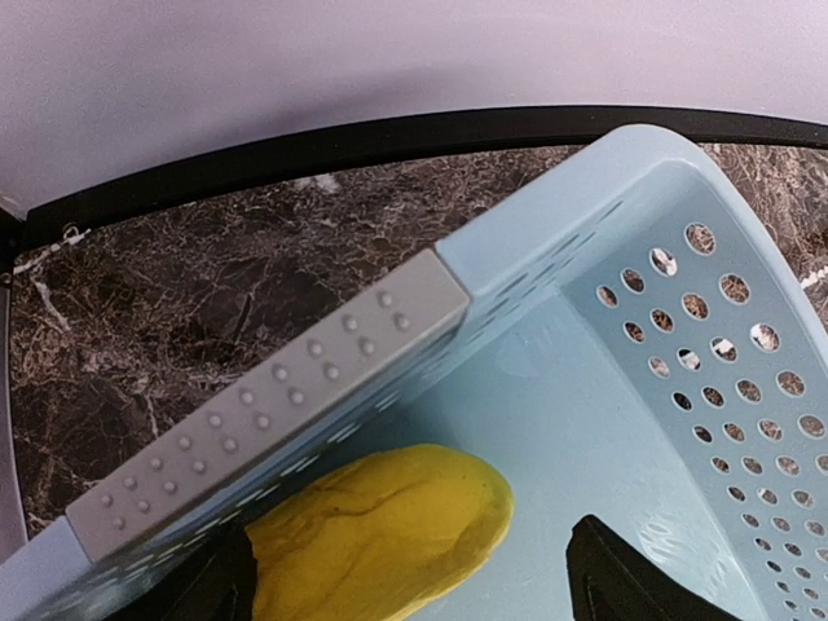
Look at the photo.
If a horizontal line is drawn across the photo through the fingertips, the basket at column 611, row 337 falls above it.
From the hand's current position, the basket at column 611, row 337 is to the right.
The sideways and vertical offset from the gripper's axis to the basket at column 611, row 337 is 68 millimetres to the right and 23 millimetres up.
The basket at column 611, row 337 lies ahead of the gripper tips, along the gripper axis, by 62 millimetres.
